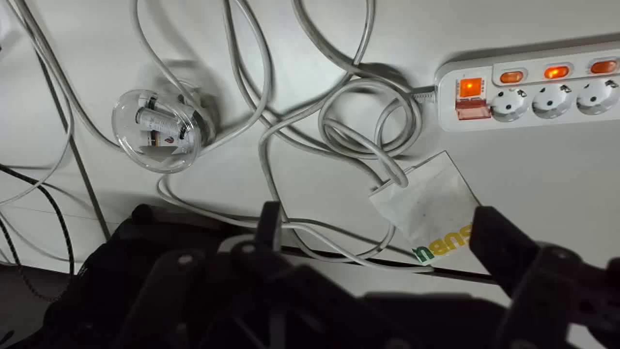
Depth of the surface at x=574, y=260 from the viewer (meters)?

Its depth is about 0.113 meters.

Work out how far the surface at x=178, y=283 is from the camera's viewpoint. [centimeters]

Looks like 9.6 centimeters.

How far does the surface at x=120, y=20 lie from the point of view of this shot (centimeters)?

About 46.6 centimeters.

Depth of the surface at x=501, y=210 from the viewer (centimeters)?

The surface at x=501, y=210 sits about 51.3 centimeters away.

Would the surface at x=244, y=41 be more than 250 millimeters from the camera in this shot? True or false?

true

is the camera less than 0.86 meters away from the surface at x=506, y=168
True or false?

true

